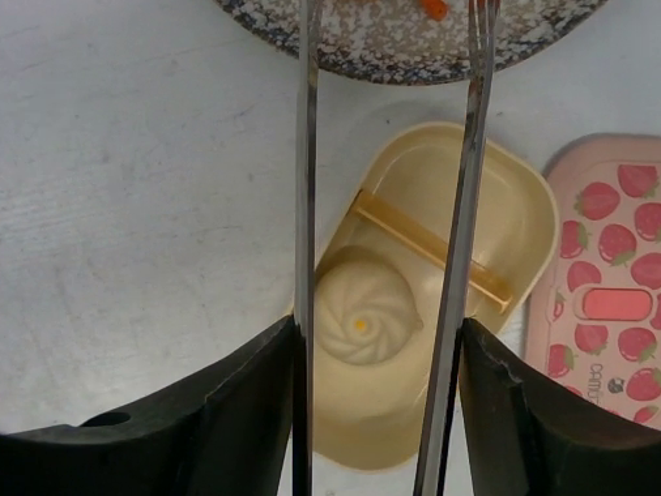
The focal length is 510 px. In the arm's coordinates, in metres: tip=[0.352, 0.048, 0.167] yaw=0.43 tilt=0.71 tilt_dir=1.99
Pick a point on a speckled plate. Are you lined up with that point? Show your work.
Speckled plate: at (382, 41)
Where the gripper would land, going straight down: (388, 261)
Offset right in the image ~ -0.004 m
Offset up in the image ~ 0.114 m
Image right, in the arm's axes = (cos(yaw), sin(yaw)) = (cos(0.43), sin(0.43)) = (0.909, 0.417)
Image up, in the arm's axes = (-sin(yaw), cos(yaw)) = (-0.417, 0.909)
Move = offset right * image right + offset up * image up = -0.004 * (0.909, 0.417) + 0.114 * (-0.417, 0.909) = (-0.051, 0.102) m
Goal = tip + move = (0.352, 0.048) + (-0.051, 0.102) = (0.301, 0.150) m
Distance to move = sqrt((-0.051)**2 + 0.102**2) = 0.114 m
Lined up (within 0.02 m)? 0.114 >= 0.02, so no
